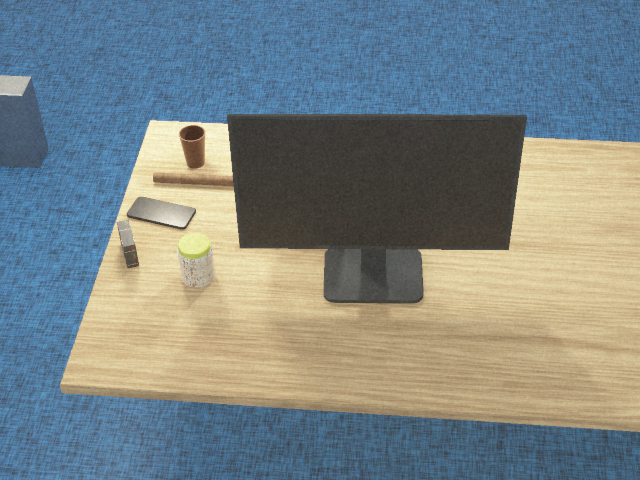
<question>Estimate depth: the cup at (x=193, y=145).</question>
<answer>2.69 m</answer>
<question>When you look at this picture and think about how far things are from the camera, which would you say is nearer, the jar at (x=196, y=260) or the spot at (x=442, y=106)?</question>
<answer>The jar at (x=196, y=260)</answer>
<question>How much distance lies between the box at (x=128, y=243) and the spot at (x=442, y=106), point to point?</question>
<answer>2.02 m</answer>
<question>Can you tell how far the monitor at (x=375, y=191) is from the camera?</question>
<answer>2.29 m</answer>
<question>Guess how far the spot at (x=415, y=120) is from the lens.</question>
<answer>2.16 m</answer>
